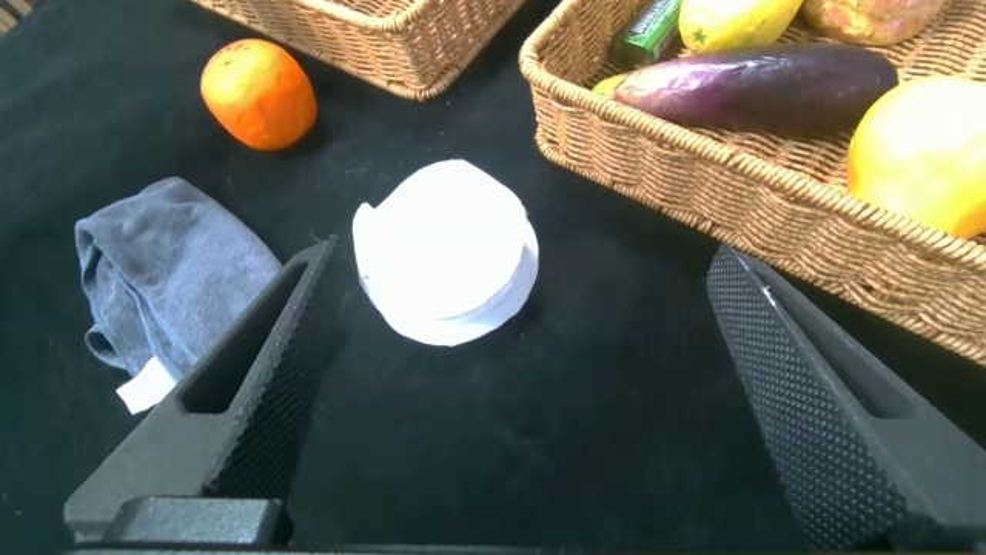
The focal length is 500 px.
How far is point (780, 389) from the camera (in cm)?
8.9
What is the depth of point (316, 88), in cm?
41.2
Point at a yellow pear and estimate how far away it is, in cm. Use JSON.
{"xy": [918, 139], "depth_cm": 21.1}
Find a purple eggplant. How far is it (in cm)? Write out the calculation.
Position in the image: (781, 87)
Edges: (754, 48), (754, 130)
Span in pixels = 130 - 48 = 82 px
True span ≈ 4.2 cm
Distance from the camera = focal length * true span / span in pixels = 500 * 4.2 / 82 = 25.6 cm
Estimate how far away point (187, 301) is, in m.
0.317
